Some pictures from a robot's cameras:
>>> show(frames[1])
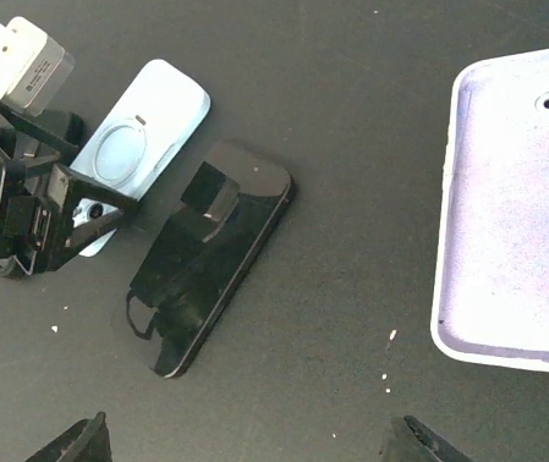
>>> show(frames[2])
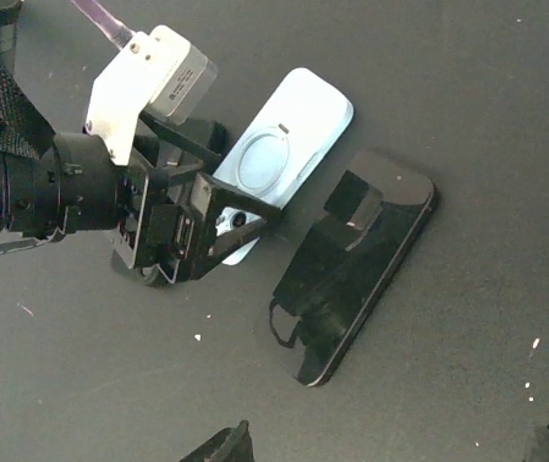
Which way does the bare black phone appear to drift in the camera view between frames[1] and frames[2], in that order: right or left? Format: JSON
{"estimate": "right"}

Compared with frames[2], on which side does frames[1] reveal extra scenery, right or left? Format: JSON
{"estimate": "right"}

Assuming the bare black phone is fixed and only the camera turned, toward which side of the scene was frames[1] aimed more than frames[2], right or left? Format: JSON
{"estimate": "right"}

